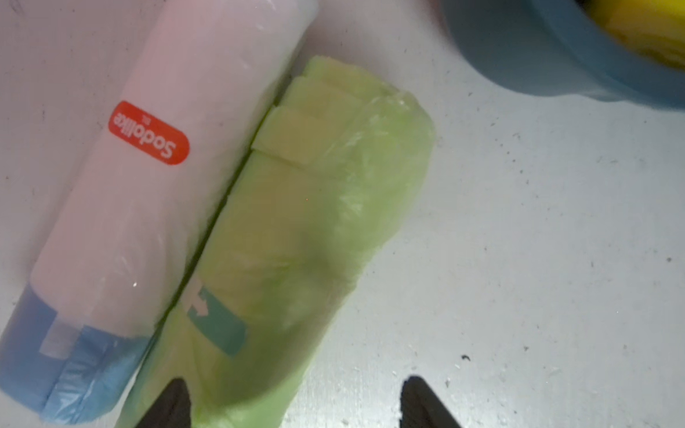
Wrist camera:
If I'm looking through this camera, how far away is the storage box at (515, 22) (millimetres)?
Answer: about 101 millimetres
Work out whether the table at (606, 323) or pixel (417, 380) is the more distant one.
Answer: the table at (606, 323)
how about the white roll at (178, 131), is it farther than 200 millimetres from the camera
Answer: no
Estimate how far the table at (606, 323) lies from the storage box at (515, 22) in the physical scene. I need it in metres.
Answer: about 0.138 metres
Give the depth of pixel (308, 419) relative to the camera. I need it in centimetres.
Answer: about 16.6 centimetres
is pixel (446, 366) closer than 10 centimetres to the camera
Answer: no
